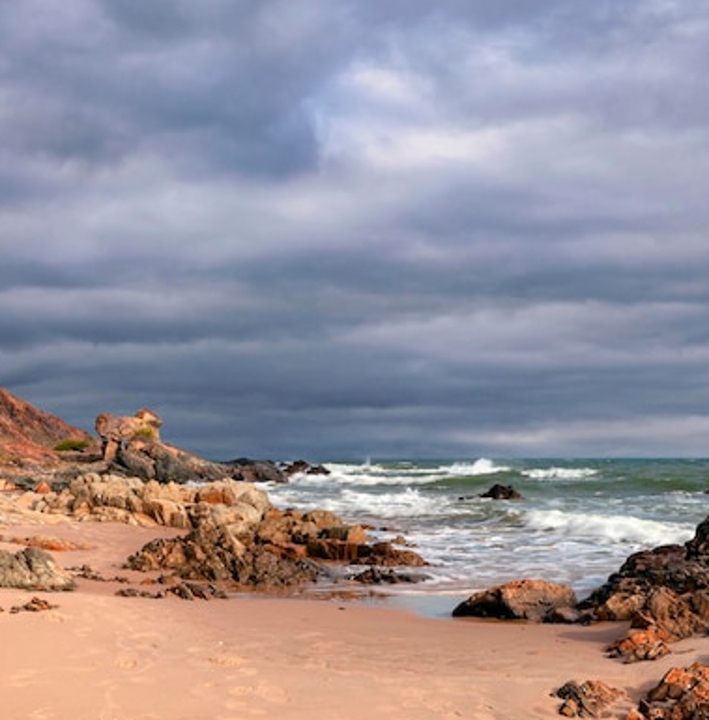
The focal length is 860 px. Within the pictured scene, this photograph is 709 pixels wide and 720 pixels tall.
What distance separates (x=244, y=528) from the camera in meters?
21.6

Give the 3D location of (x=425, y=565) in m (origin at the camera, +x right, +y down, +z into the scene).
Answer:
(1.55, 4.45, 18.52)

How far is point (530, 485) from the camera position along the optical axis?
50.5m

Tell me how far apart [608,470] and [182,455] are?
3609 cm

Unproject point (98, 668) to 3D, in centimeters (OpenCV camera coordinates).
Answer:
(-221, 268, 768)

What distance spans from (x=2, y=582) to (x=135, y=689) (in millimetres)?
5391

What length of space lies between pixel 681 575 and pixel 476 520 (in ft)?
59.3

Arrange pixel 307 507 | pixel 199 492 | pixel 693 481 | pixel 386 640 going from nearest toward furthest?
pixel 386 640 < pixel 199 492 < pixel 307 507 < pixel 693 481

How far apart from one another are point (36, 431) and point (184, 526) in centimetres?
4828

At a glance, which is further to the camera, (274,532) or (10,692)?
(274,532)

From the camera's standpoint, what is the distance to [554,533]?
948 inches

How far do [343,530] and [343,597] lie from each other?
6046 mm

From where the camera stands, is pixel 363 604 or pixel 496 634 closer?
pixel 496 634

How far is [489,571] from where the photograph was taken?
58.1 feet

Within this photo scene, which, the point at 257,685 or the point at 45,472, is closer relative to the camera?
the point at 257,685

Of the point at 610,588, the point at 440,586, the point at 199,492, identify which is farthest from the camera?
the point at 199,492

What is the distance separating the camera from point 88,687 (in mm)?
6974

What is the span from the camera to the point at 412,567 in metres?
18.3

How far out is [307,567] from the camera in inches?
666

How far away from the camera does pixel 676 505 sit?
106ft

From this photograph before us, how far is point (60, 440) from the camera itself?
70543 millimetres

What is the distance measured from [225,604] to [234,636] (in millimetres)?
2861

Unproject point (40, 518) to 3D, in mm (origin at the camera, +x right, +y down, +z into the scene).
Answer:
(-7915, 4040, 22445)
